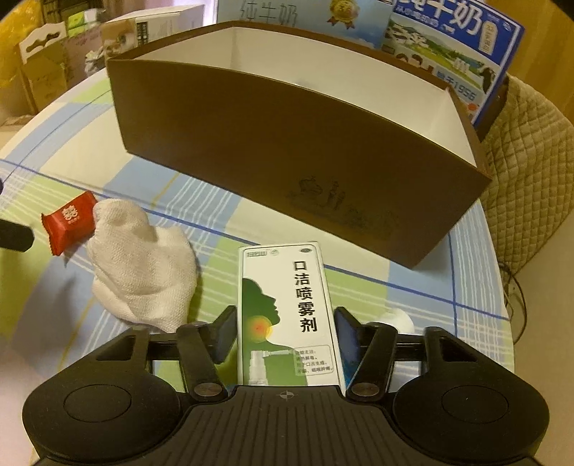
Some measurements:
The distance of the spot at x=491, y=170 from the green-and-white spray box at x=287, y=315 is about 0.582 metres.
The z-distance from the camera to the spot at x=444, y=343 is 0.074 metres.
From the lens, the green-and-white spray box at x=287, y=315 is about 0.133 metres away.
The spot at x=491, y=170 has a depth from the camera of 0.444 metres.
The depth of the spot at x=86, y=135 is 0.276 metres.
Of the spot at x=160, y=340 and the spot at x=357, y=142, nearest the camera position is the spot at x=160, y=340.
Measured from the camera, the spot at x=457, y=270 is 0.238 metres away.
